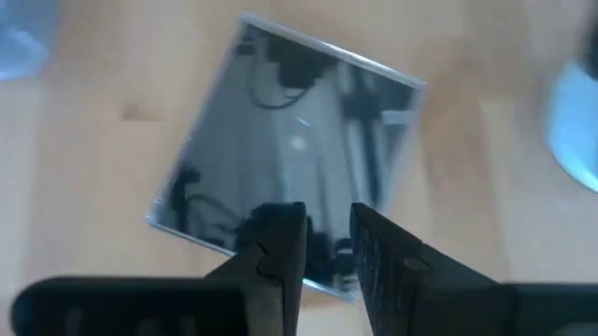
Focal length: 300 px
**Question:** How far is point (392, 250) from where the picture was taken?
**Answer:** 7.0 cm.

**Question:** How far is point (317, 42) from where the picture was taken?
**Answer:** 20.2 cm.

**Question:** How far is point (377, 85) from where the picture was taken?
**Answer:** 19.9 cm.

